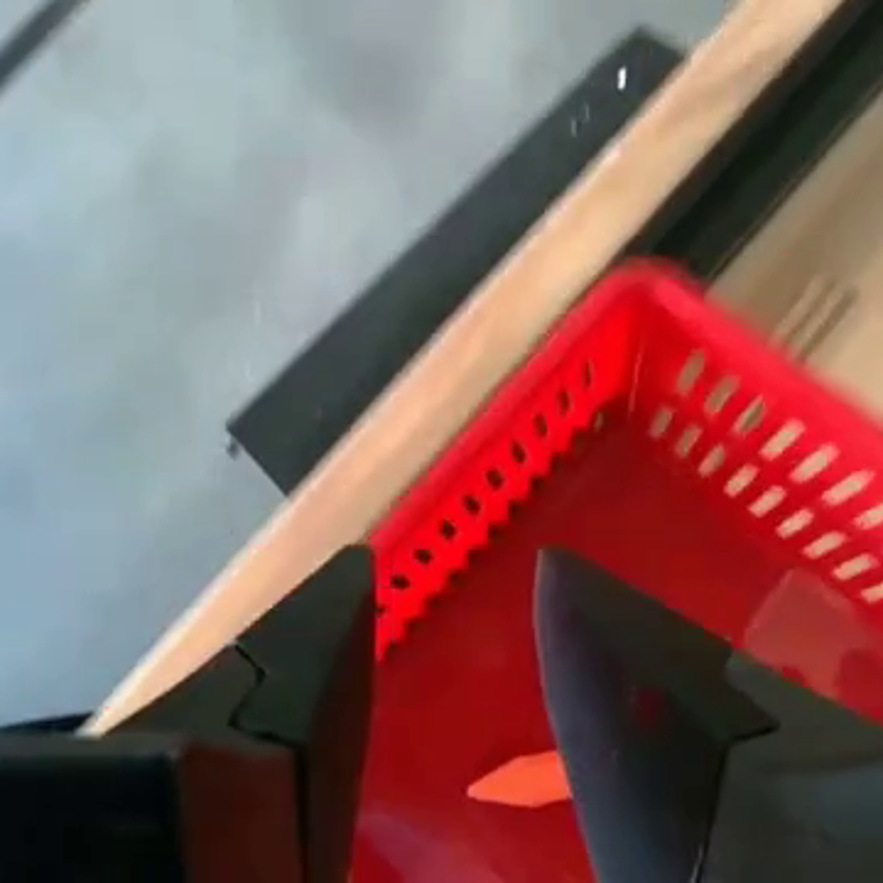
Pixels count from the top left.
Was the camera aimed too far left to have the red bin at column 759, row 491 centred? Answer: yes
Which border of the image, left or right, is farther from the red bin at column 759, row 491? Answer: left
